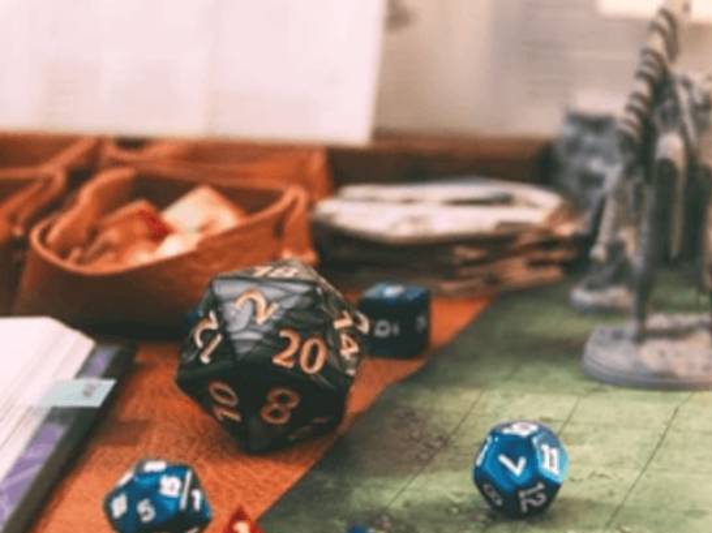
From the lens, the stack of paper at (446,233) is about fifty-five centimetres away.
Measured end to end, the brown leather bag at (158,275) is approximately eight centimetres.
